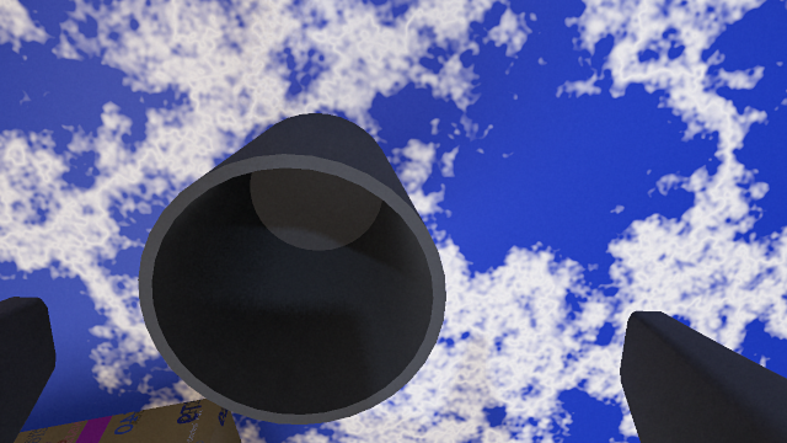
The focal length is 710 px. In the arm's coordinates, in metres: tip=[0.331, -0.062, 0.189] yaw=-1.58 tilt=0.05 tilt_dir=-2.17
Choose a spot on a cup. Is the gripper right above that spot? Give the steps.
Cup: pixel (294, 277)
Where the gripper would land: (352, 161)
Error right in the picture ≈ -0.018 m
Error up in the picture ≈ -0.032 m
Picture right, in the arm's axes = (cos(yaw), sin(yaw)) = (cos(-1.58), sin(-1.58)) = (-0.009, -1.000)
Picture up, in the arm's axes = (-sin(yaw), cos(yaw)) = (1.000, -0.009)
Move = error right × picture right + error up × picture up = -0.018 × (-0.009, -1.000) + (-0.032) × (1.000, -0.009) = (-0.032, 0.018) m
Goal = tip + move = (0.331, -0.062) + (-0.032, 0.018) = (0.299, -0.044) m
Distance to move = √((-0.032)² + 0.018²) = 0.037 m
Lined up (within 0.02 m)? 0.037 ≥ 0.02, so no
